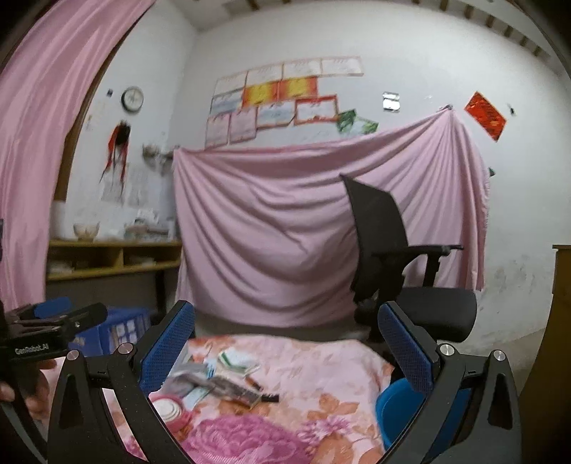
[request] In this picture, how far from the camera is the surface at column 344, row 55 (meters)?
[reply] 1.13 m
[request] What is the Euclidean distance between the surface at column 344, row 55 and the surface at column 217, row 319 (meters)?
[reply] 2.05 m
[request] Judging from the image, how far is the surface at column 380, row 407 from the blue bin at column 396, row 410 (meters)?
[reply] 0.09 m
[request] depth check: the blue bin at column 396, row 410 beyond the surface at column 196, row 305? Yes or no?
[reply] no
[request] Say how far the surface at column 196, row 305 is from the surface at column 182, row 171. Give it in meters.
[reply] 0.89 m
